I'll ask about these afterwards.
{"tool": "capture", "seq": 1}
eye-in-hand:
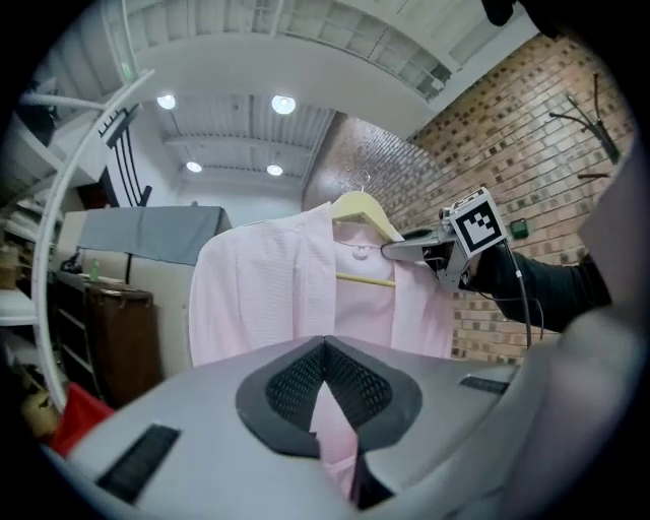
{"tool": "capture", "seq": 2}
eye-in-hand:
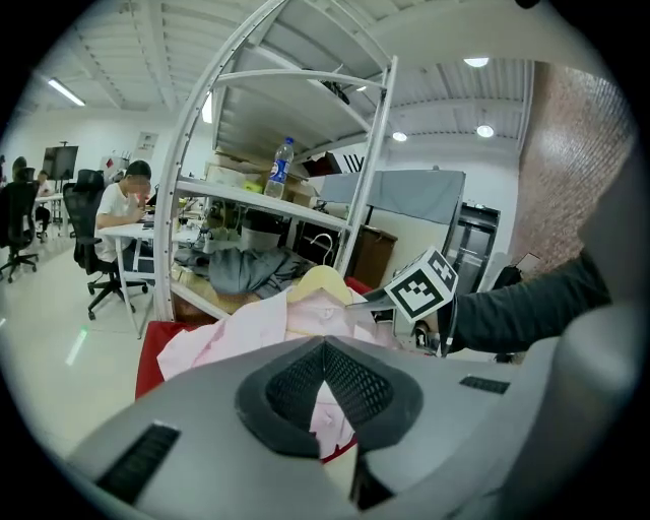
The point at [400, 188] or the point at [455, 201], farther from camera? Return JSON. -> {"value": "point at [400, 188]"}
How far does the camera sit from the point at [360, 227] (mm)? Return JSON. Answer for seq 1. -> {"value_mm": 275}
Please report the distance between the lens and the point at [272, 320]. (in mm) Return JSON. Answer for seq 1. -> {"value_mm": 163}
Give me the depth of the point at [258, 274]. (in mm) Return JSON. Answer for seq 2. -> {"value_mm": 464}
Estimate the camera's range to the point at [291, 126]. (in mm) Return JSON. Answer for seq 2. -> {"value_mm": 624}
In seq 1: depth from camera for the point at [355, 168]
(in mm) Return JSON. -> {"value_mm": 2294}
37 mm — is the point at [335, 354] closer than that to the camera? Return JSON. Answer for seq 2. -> {"value": false}
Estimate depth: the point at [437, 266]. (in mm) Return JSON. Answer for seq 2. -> {"value_mm": 161}
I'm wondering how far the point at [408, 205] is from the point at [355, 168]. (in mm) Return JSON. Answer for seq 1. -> {"value_mm": 1426}
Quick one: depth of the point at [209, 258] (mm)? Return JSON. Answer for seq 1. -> {"value_mm": 169}
